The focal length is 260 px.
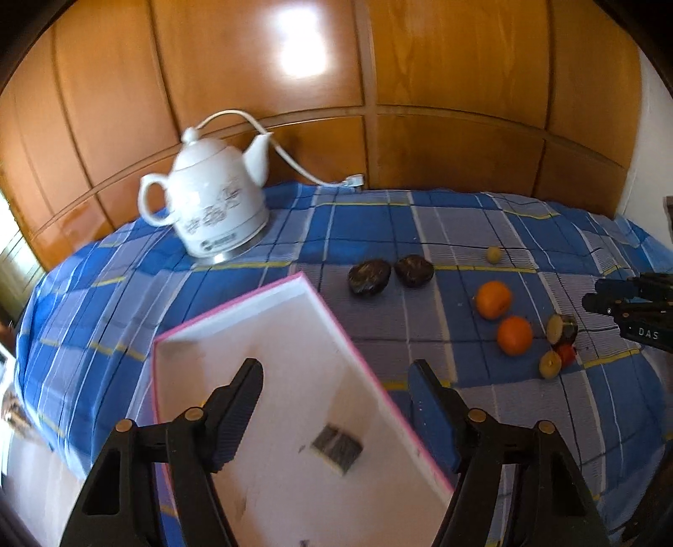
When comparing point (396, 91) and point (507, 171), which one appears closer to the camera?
point (396, 91)

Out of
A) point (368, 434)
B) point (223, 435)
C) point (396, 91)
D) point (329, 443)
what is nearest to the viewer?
point (223, 435)

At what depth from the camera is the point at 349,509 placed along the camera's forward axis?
13.8 centimetres

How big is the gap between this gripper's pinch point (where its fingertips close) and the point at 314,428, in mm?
93

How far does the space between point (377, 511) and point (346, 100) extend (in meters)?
0.534

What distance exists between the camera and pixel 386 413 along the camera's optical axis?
7.08 inches

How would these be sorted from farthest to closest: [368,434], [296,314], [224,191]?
1. [224,191]
2. [296,314]
3. [368,434]

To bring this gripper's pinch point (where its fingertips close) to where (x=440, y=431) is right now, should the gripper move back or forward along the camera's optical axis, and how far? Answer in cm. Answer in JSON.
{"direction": "back", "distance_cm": 5.8}

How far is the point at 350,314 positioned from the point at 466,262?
0.173 m

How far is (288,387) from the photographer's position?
21.2 cm

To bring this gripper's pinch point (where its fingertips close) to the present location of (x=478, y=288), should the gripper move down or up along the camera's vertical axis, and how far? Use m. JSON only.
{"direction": "up", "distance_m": 0.040}

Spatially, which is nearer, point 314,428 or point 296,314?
point 314,428

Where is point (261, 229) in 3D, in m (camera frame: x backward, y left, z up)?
(-0.376, 0.111, 0.098)

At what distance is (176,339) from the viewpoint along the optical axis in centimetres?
24.0

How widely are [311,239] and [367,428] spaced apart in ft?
0.853

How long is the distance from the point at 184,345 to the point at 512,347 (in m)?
0.335

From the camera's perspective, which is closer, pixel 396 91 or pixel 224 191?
pixel 224 191

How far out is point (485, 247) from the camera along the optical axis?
323 millimetres

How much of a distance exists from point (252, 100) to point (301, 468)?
528 mm

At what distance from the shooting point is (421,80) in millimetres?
306

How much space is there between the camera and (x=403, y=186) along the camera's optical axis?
0.470m

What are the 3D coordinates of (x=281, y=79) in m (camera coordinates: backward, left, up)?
(-0.323, 0.091, 0.365)

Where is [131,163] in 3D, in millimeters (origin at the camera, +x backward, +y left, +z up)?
(-418, 489, 312)

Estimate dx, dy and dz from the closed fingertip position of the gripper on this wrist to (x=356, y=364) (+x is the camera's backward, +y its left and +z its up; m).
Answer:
(-0.074, -0.018, -0.023)

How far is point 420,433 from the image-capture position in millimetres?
176

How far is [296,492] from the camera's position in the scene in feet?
0.493

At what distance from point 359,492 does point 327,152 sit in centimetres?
49.5
